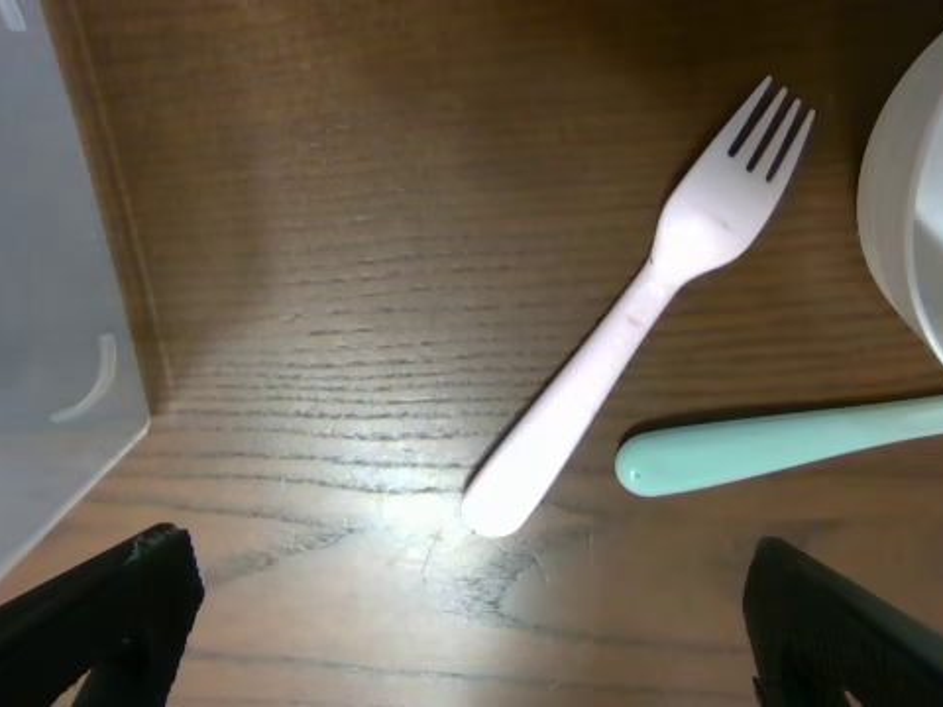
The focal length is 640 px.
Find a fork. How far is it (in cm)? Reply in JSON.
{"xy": [718, 209], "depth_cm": 17.1}
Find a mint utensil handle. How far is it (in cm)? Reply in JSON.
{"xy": [678, 460], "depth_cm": 20.1}
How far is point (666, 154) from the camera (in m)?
0.18
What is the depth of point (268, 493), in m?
0.22
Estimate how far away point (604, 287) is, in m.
0.19
